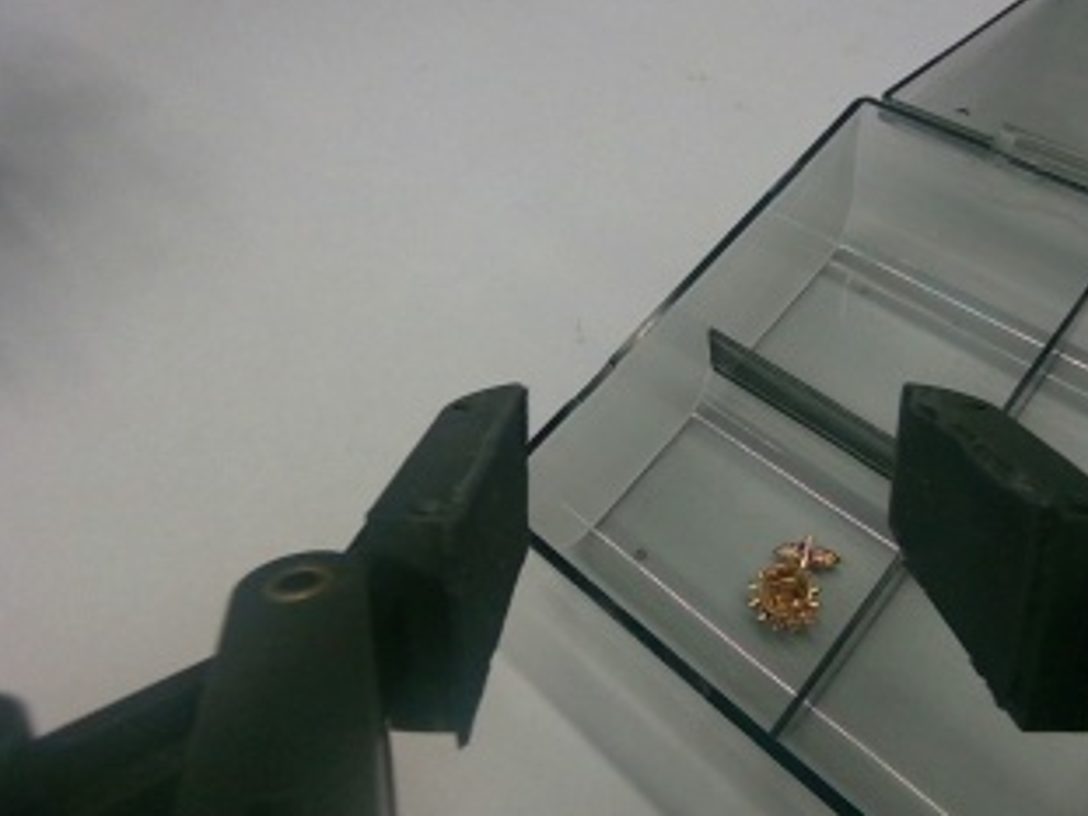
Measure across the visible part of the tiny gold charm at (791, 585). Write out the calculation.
Physical size ≈ 1.9 cm
Endpoints: (769, 626), (814, 547)
Apparent size = √((814 − 769)² + (626 − 547)²) = 91 px
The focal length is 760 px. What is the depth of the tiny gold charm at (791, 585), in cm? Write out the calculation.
Depth = focal length × physical size / apparent size = 760 × 1.9 / 91 = 15.9 cm
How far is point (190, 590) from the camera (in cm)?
18.6
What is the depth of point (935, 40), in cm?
23.9
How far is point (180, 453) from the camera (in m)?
0.207
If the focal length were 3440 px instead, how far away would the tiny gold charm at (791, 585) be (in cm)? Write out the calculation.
Depth = focal length × physical size / apparent size = 3440 × 1.9 / 91 = 71.8 cm
